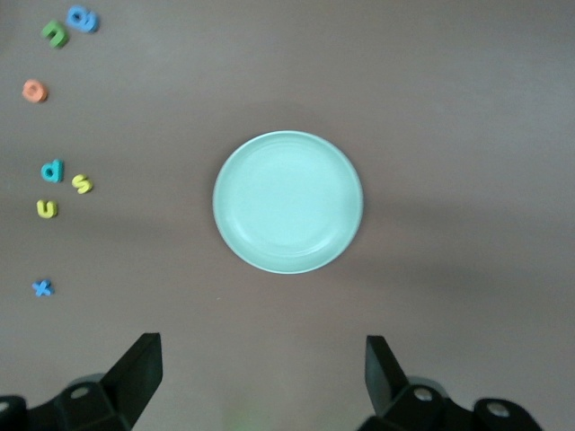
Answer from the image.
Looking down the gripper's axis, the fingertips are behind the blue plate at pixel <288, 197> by 0.33 meters.
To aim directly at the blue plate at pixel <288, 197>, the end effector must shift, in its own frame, up.
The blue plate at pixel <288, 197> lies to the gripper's right.
